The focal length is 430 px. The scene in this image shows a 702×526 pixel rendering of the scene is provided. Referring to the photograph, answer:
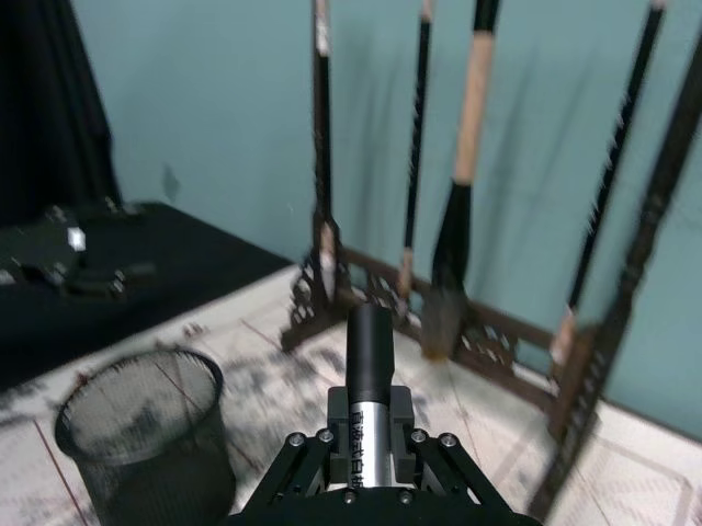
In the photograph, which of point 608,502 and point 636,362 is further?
point 636,362

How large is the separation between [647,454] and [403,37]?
401mm

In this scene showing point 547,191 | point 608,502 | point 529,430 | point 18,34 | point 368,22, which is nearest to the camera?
point 608,502

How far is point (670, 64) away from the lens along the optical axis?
285 mm

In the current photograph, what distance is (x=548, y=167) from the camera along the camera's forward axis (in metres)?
0.36

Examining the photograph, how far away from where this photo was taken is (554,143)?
35.1cm

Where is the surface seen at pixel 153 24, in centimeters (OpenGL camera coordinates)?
(-27.7, 33.5, -59.4)

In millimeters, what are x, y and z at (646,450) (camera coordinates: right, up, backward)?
(206, -131, -299)

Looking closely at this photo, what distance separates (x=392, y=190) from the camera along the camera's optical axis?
48.7cm

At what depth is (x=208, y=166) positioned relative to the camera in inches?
25.67

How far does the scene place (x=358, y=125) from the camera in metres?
0.48

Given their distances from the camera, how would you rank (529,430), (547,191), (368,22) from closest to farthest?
1. (529,430)
2. (547,191)
3. (368,22)

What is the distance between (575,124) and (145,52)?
23.53 inches

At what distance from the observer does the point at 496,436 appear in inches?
12.26

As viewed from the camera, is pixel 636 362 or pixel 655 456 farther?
pixel 636 362

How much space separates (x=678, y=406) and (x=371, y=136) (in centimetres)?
38.3

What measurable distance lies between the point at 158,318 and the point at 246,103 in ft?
0.95

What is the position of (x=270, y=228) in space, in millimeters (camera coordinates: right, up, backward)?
(-118, 52, -627)

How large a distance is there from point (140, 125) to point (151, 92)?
8.3 cm

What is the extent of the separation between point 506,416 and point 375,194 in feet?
0.92

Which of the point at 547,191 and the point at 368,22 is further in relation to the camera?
the point at 368,22

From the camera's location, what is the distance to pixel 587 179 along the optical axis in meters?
0.34

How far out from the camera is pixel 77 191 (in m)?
0.86
